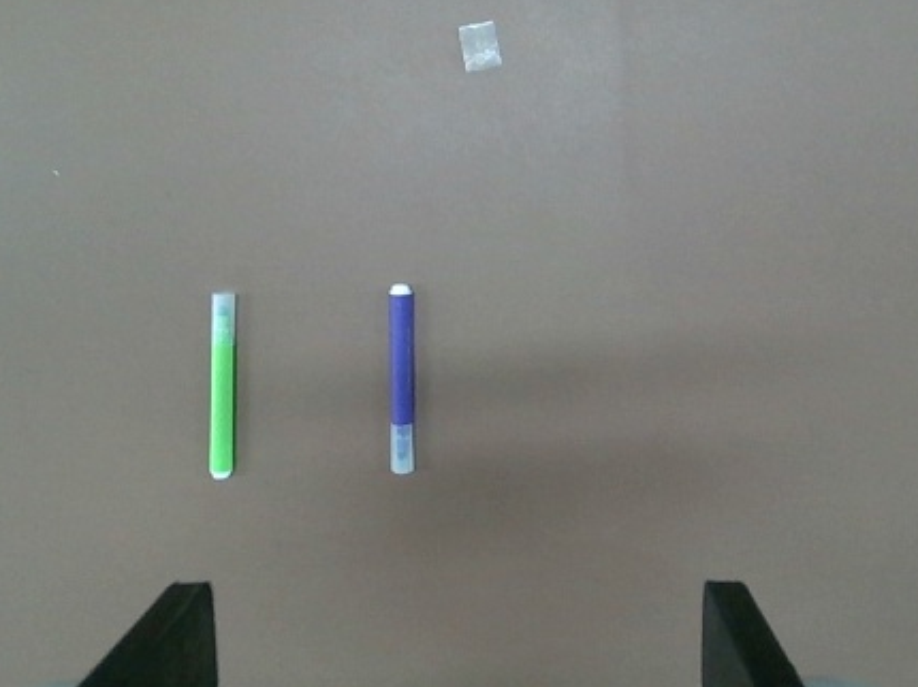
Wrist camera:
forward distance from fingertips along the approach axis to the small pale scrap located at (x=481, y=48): 40.1 centimeters
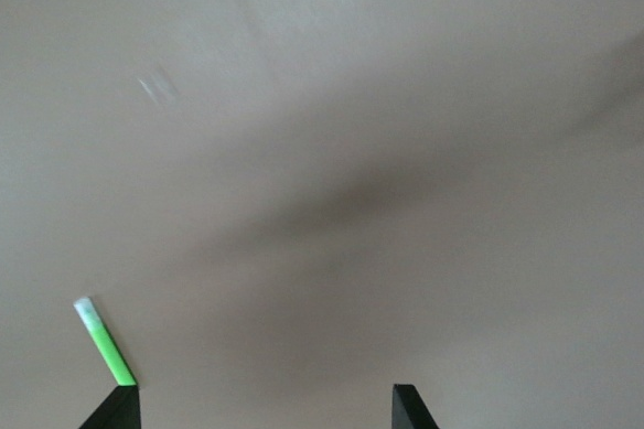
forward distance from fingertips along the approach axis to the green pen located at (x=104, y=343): 30.1 centimeters
